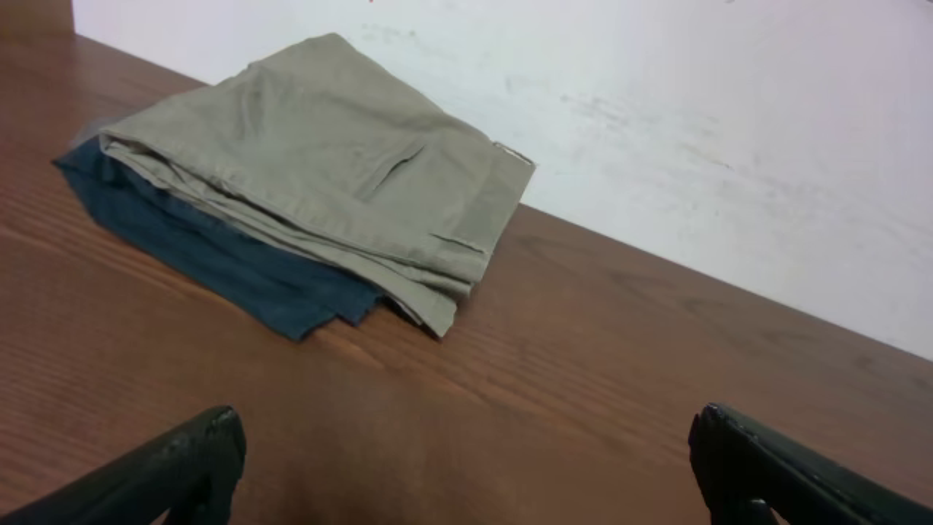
How far forward along the gripper's axis does the dark cloth seen at (293, 292) sit relative to the gripper's fingertips in cm? Tell me briefly.
Roughly 20.4 cm ahead of the tips.

